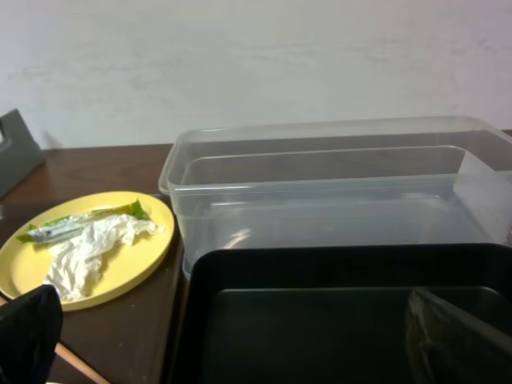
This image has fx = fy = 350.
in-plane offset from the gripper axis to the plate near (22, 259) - left 22.1 centimeters and down 14.9 centimeters
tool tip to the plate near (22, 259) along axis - 23.1 centimeters
